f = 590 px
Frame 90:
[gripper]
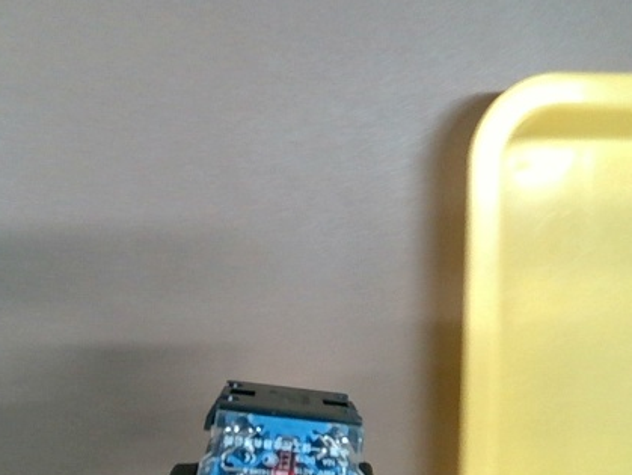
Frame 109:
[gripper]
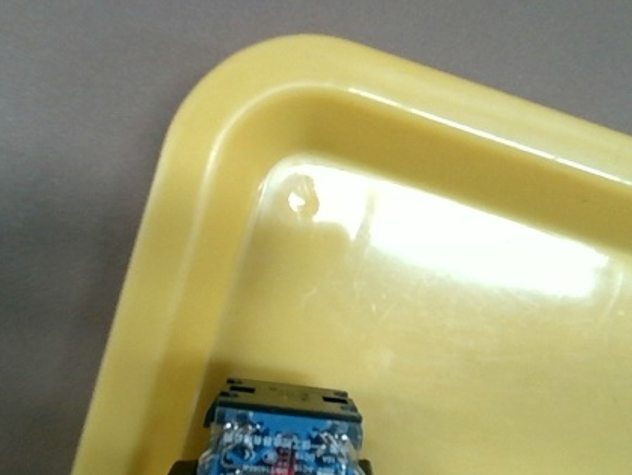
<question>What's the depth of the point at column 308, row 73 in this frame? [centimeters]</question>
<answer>Its depth is about 14.3cm.</answer>
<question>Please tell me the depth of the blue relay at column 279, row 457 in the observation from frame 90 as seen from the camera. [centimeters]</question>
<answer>It's about 12.5cm away.</answer>
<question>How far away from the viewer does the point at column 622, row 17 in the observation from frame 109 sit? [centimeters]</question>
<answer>The camera is 18.0cm from the point at column 622, row 17 in the observation from frame 109.</answer>
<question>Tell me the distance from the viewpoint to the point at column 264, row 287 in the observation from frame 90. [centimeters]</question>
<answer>It's 26.2cm away.</answer>
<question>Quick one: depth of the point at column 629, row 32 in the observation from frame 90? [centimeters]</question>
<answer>About 27.8cm from the camera.</answer>
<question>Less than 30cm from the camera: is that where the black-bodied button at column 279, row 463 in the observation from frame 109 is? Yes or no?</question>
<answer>Yes</answer>
